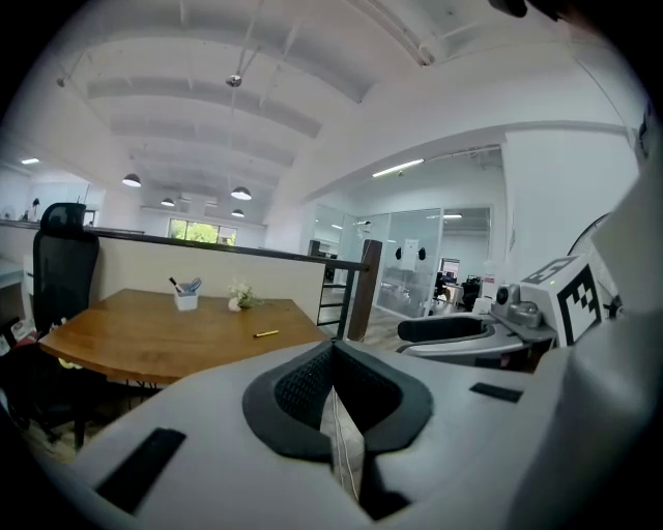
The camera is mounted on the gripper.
**Question:** The spot at pixel (433, 287) is how far from the camera, in feet? No need to be exact. Answer in JSON.
**Answer:** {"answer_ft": 9}

**Question:** The spot at pixel (425, 253) is how far from the camera, in feet? No need to be exact. Answer in JSON.
**Answer:** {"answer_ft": 9}

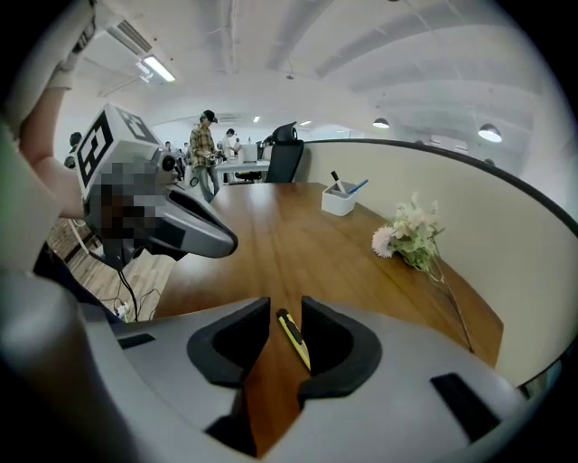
**Question:** The wooden table @ (270, 235) is how far from the camera, in feet? No need to be exact. Answer in JSON.
**Answer:** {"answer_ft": 1}

**Question:** The spot at pixel (330, 232) is how far from the camera, in feet? No need to be exact. Answer in JSON.
**Answer:** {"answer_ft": 1}

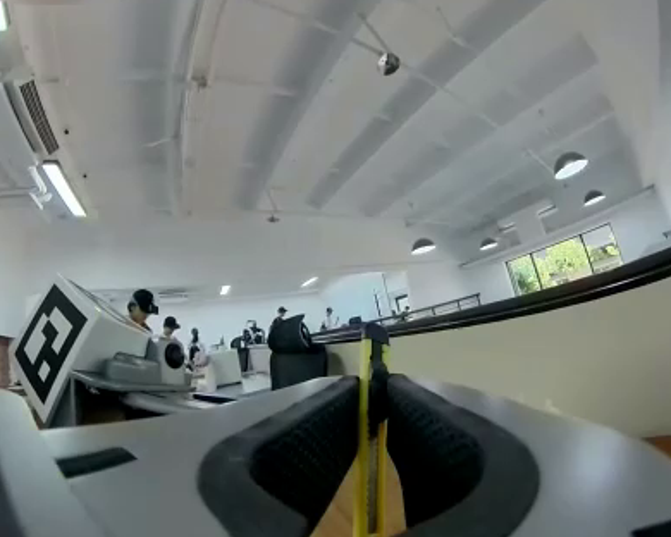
**Question:** The spot at pixel (269, 291) is how far from the camera, in feet? No need to be exact. Answer in JSON.
**Answer:** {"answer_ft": 17}

**Question:** The spot at pixel (487, 181) is how far from the camera, in feet? No need to be exact. Answer in JSON.
**Answer:** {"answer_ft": 15}

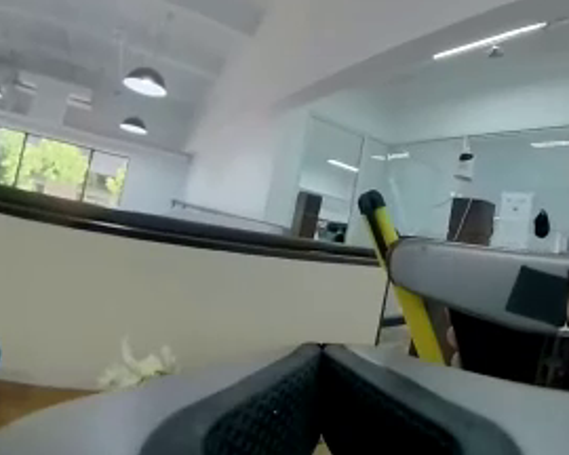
**Question:** The spot at pixel (430, 110) is how far from the camera, in feet? No need to be exact. Answer in JSON.
**Answer:** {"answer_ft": 11}

**Question:** The spot at pixel (182, 175) is how far from the camera, in feet? No need to be exact. Answer in JSON.
**Answer:** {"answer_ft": 19}

